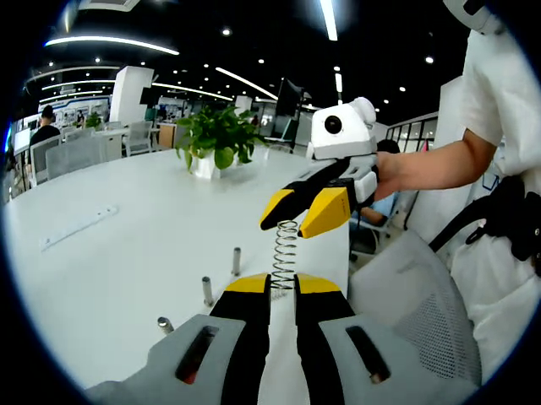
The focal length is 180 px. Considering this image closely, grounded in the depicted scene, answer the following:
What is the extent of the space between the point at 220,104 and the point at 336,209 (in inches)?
273.02

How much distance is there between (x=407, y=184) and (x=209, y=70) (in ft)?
20.507

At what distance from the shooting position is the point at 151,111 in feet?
8.849

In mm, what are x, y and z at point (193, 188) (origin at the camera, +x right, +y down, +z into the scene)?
(-295, -30, 573)

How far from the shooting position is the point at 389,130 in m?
5.260

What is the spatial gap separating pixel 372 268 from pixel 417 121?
5.389 m

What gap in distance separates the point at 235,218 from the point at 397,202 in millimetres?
1012

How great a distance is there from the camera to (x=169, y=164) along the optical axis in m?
0.769

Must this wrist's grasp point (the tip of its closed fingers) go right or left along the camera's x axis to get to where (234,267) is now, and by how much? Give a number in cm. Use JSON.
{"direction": "left", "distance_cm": 7.6}

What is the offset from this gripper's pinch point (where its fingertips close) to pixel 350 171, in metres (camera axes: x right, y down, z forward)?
(0.066, -0.083, 0.045)

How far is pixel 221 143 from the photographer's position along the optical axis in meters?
0.602

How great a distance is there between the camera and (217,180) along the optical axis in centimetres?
69.5

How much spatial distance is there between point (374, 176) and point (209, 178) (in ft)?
2.130

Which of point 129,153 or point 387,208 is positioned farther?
point 129,153

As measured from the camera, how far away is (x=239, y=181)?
726 millimetres

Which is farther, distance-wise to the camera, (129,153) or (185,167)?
(129,153)

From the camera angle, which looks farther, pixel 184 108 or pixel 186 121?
pixel 184 108

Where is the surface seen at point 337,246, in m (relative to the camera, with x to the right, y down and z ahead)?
(0.153, 0.128, 0.428)

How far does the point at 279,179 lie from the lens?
2.856 feet

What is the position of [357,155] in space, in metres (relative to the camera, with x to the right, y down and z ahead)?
(0.092, -0.048, 0.191)

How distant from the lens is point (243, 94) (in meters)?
5.689

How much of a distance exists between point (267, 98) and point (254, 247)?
6590mm

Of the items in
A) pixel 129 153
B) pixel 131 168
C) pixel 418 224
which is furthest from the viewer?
pixel 418 224

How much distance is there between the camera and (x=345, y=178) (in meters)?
0.148

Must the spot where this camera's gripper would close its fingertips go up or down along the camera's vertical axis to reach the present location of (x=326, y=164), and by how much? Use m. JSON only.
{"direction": "up", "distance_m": 0.096}

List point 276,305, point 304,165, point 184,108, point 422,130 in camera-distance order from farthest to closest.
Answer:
point 184,108 → point 422,130 → point 304,165 → point 276,305

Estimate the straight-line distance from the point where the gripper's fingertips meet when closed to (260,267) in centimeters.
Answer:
21.8
